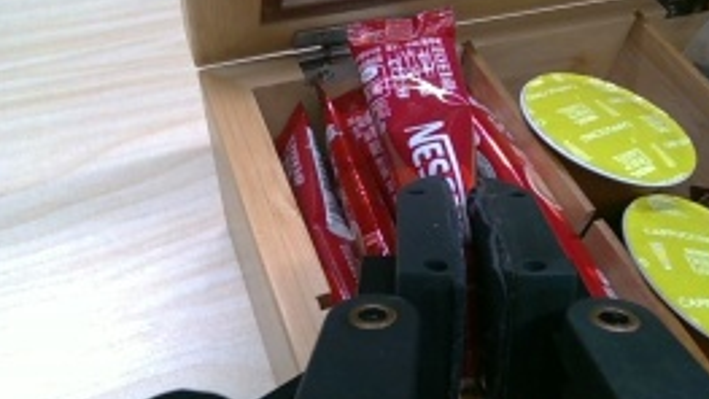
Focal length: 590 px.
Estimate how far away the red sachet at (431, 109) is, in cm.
11.9
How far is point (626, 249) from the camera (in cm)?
14.3
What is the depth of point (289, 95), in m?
0.165
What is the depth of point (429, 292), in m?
0.076
